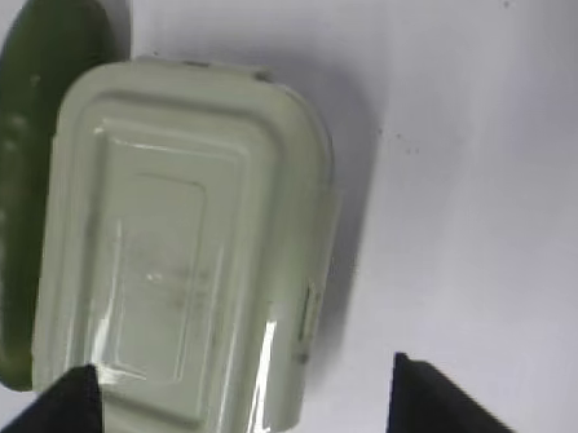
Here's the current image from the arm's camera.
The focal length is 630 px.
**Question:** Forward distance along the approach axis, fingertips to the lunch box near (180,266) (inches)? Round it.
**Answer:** About 4in.

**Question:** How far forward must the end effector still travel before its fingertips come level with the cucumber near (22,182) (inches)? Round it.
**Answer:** About 6in.

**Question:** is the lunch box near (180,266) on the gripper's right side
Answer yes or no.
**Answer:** No.

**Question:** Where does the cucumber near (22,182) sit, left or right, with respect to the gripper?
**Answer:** Left.

